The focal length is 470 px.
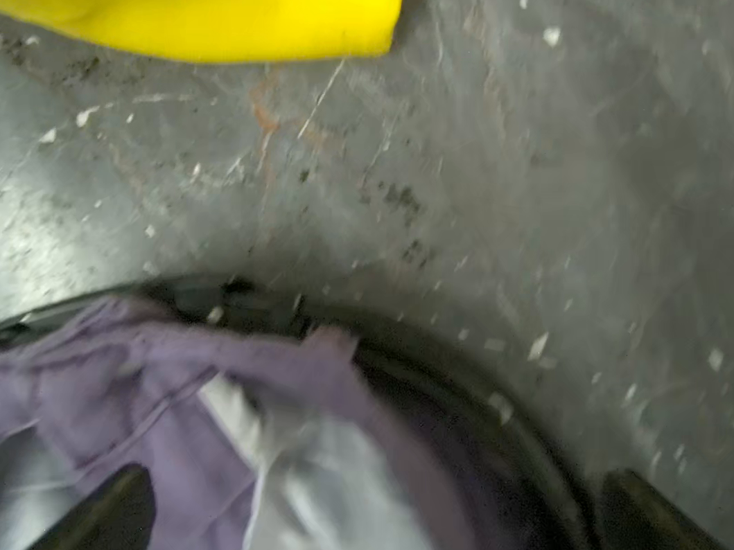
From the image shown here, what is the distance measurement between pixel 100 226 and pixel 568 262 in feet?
0.545

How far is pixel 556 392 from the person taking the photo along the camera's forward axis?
7.02 inches

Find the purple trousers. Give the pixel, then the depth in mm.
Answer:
(147, 382), 128 mm

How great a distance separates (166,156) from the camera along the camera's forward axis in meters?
0.158

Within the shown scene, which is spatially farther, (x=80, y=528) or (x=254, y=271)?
(x=254, y=271)

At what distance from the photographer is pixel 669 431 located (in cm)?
18.3

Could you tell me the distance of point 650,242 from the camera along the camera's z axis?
6.90 inches

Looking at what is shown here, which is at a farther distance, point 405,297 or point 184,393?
point 405,297

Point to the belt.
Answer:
(433, 368)

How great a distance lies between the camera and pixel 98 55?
0.499 feet

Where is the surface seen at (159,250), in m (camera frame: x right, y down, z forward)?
(-0.070, -0.009, 0.162)

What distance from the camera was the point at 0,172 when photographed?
0.155 meters

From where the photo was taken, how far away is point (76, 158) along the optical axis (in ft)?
0.511

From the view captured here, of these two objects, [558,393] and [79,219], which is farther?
[558,393]

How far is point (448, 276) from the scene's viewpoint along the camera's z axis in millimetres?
171

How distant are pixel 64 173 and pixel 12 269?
3.4cm

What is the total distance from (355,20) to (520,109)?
6.8 cm

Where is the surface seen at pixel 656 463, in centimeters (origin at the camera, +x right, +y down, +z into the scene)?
(11.2, 6.7, 18.4)

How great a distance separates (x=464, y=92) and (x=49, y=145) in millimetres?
142
